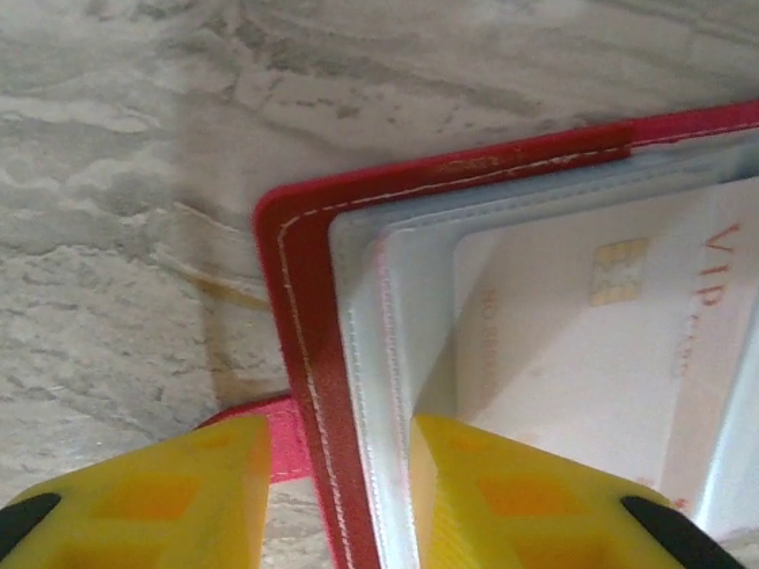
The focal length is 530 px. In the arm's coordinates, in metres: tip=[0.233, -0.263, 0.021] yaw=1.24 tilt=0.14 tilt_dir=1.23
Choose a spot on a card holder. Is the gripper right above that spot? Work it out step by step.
Card holder: pixel (298, 312)
Where the gripper would land: (337, 432)
Error right in the image ≈ -0.006 m
Error up in the image ≈ 0.026 m
Image right, in the arm's axes = (cos(yaw), sin(yaw)) = (cos(1.24), sin(1.24)) = (0.325, 0.946)
Image up, in the arm's axes = (-sin(yaw), cos(yaw)) = (-0.946, 0.325)
Move = error right × image right + error up × image up = -0.006 × (0.325, 0.946) + 0.026 × (-0.946, 0.325) = (-0.027, 0.003) m
Target = tip + move = (0.233, -0.263) + (-0.027, 0.003) = (0.206, -0.260) m
Distance to move = √((-0.027)² + 0.003²) = 0.027 m
Lined up (within 0.02 m)? 0.027 ≥ 0.02, so no
